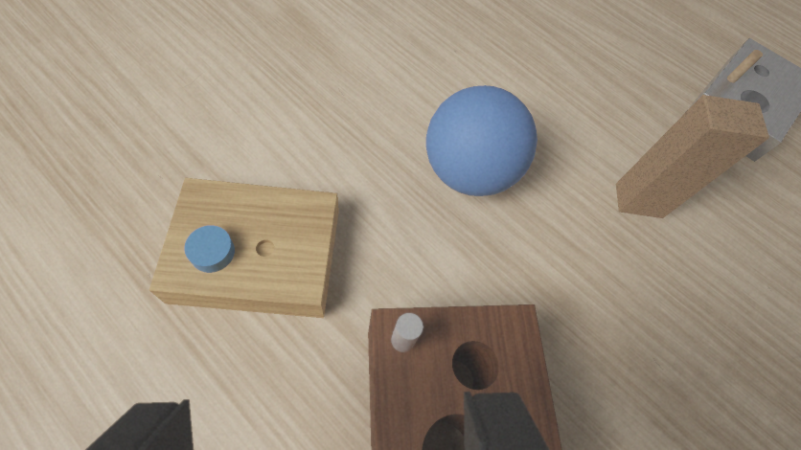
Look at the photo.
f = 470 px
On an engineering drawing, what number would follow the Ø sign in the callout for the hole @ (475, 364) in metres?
About 0.021 m
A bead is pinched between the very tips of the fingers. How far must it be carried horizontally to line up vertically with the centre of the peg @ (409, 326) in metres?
About 0.048 m
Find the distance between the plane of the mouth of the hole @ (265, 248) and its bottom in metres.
About 0.004 m
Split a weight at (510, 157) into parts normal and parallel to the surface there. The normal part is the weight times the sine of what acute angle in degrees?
About 38°
